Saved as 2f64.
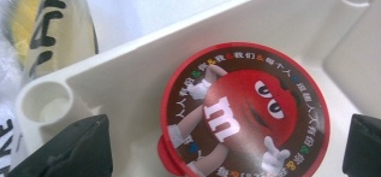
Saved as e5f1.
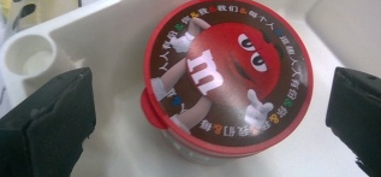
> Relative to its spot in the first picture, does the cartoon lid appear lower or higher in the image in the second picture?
higher
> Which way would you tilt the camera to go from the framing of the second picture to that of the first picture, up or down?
up
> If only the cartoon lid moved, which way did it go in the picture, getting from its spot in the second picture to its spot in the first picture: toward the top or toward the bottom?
toward the bottom
